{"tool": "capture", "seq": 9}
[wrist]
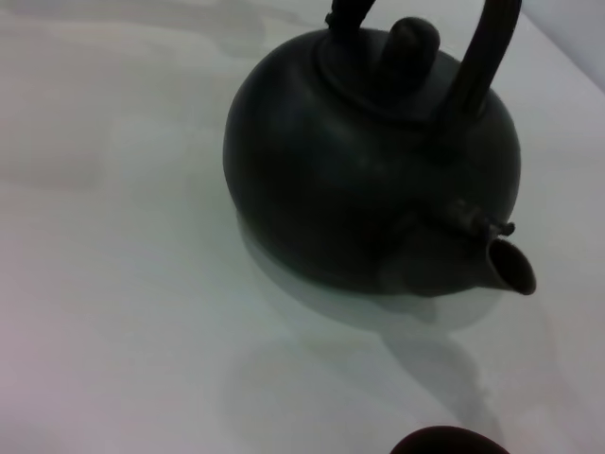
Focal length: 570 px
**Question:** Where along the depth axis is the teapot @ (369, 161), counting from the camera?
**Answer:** 19.5 cm

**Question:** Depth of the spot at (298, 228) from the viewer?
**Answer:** 21.0 cm

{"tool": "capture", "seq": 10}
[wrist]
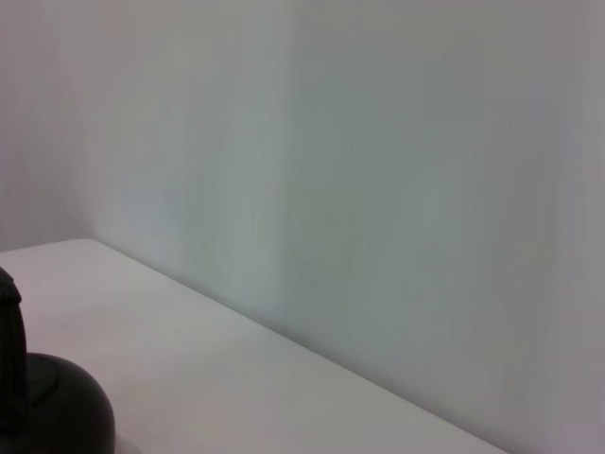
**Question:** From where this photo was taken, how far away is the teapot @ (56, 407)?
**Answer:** 31.6 cm

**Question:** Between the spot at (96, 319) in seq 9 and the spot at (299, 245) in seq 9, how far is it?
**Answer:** 8.1 cm

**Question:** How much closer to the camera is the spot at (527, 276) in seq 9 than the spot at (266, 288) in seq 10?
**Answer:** 42.2 cm

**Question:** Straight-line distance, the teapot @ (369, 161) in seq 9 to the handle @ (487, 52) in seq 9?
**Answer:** 5.0 cm

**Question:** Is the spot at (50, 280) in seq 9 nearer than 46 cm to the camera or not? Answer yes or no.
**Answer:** Yes

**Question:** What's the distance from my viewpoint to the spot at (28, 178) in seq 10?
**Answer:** 94.8 cm

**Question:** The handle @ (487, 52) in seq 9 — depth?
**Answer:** 17.9 cm

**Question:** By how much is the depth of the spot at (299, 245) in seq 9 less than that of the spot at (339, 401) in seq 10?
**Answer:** 25.2 cm

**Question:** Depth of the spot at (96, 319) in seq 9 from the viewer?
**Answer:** 21.7 cm

